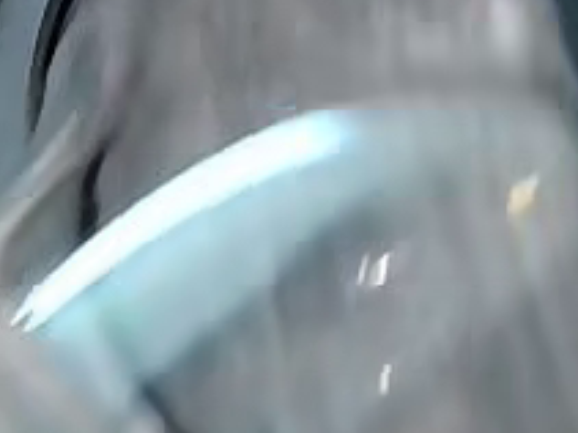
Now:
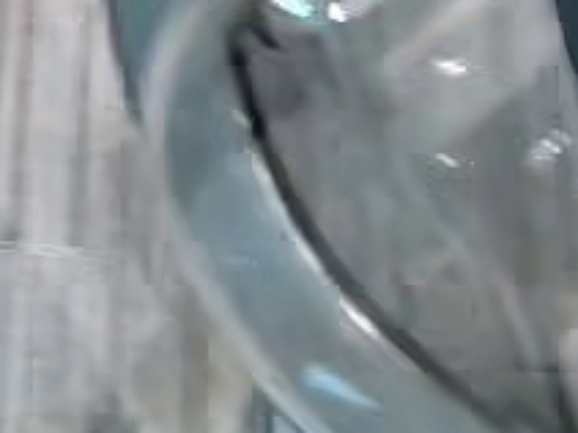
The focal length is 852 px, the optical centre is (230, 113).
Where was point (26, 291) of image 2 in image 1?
out of view
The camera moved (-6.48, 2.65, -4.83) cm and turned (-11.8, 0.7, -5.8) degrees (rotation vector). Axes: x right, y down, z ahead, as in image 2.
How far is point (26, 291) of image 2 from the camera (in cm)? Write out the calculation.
Same point in image 1: out of view, so can't triangulate
Depth by eye ≈ 60.7 cm
